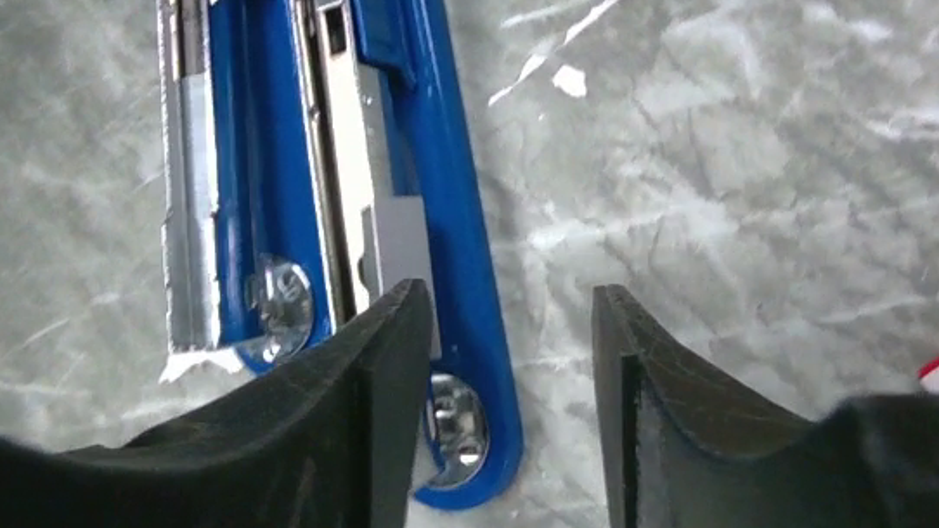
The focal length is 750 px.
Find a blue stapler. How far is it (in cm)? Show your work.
Location: (319, 168)
Edge pixels: (167, 177), (465, 122)
Apparent size = √((465 - 167)² + (177 - 122)²) = 303 px
Real size ≈ 7.3 cm
Depth = focal length × real size / apparent size = 750 × 7.3 / 303 = 18.1 cm
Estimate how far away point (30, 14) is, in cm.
24.3
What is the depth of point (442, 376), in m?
0.178
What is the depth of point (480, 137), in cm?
18.7
